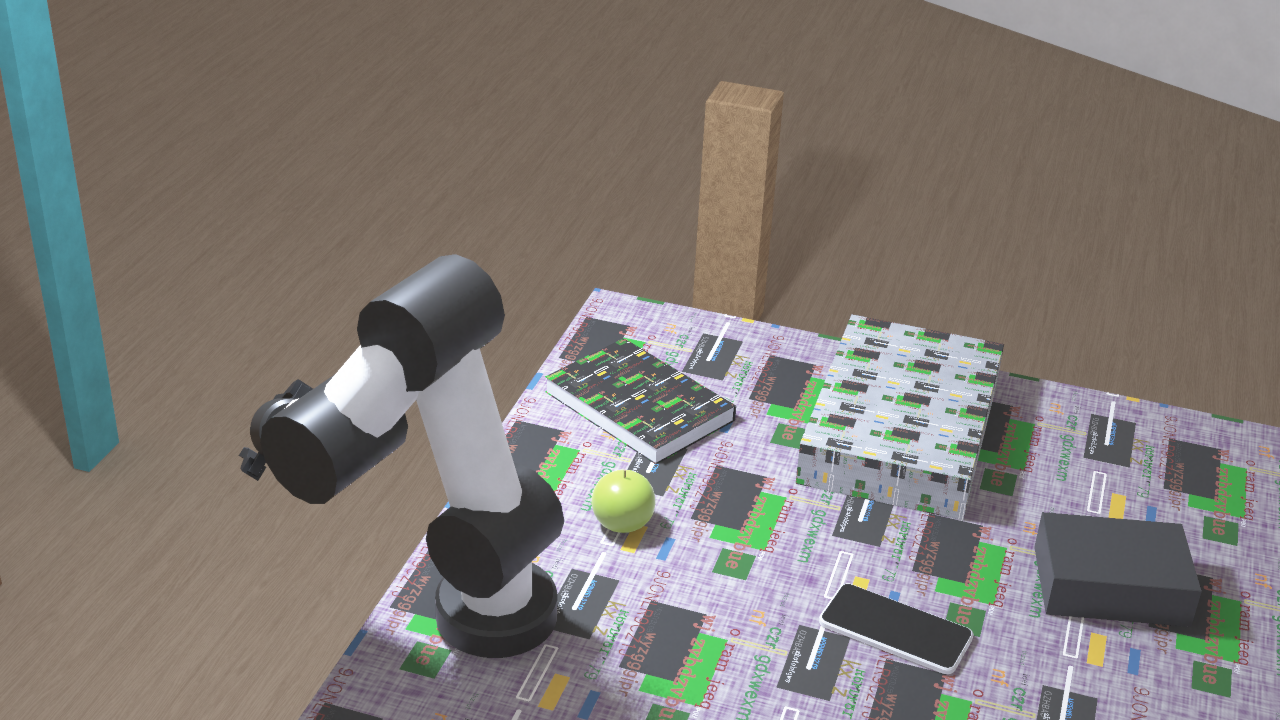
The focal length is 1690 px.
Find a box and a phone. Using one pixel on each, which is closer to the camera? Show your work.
Box: at (901, 417), depth ≈ 188.5 cm
Phone: at (897, 628), depth ≈ 166.7 cm
Comparison: 166.7 < 188.5
Closer: phone
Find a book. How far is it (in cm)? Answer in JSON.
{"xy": [640, 400], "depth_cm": 195.2}
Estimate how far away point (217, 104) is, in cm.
408.5
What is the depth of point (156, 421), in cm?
300.0
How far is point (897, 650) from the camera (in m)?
1.642
